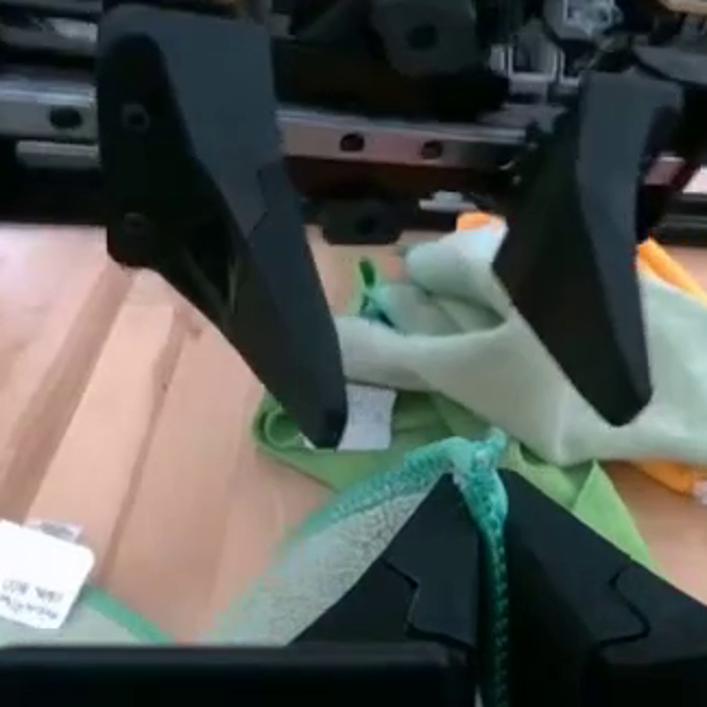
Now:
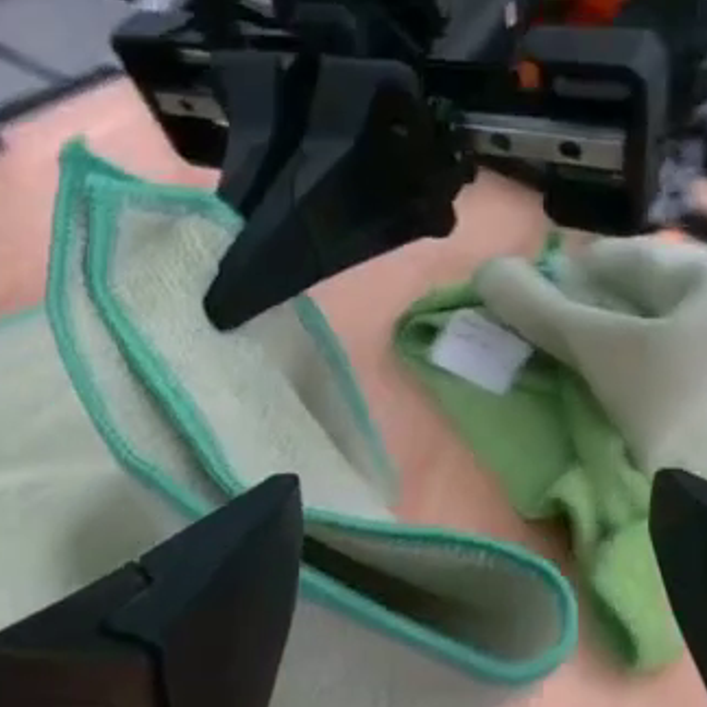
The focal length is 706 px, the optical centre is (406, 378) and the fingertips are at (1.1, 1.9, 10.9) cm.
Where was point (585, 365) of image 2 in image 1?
[454, 393]
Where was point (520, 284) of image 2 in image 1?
[355, 340]
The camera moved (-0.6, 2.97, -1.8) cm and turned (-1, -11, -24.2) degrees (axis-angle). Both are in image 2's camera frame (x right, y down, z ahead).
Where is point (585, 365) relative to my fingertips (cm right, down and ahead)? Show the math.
Same point in image 1: (454, 393)
Lens distortion: small
Without the rotation = (454, 393) rotated by (1, 11, 24.2) degrees = (581, 429)
Parallax in y = 429 - 365 = 64 px
Pixels from centre = 429 - 378 = 51 px
Depth = (focal length × move down - pixels from centre × move ahead) / parallax = (706 × 2.97 - 51 × (-1.8)) / 64 = (2096.82 - (-91.8)) / 64 = 2188.62 / 64 = 34.2 cm
Right of the camera = (x - centre x) × depth / focal length = (585 - 406) × 34.2 / 706 = 8.7 cm
Down from the camera = (y - centre y) × depth / focal length = (365 - 378) × 34.2 / 706 = -0.6 cm
Offset = (right, down, depth) - fingertips = (8.7, -0.6, 34.2) - (1.1, 1.9, 10.9) = (7.6, -2.5, 23.3) cm
Between the fingers? no
